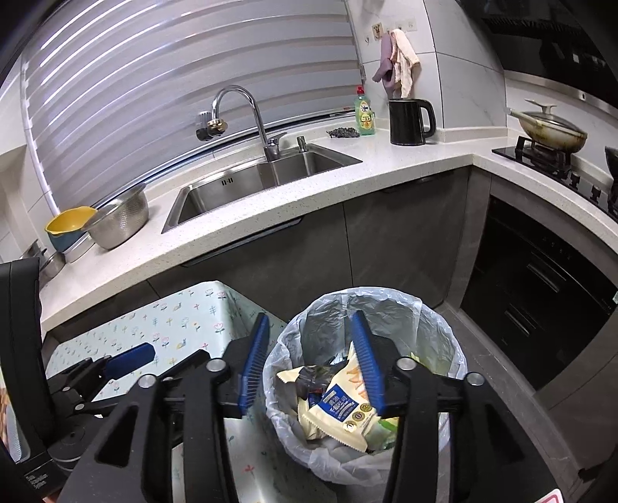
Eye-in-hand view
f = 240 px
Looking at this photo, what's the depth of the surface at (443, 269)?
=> 89.6 centimeters
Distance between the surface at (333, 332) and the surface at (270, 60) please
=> 106.9 centimeters
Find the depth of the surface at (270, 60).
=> 75.6 centimeters
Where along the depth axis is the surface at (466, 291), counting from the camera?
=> 90.9 centimeters
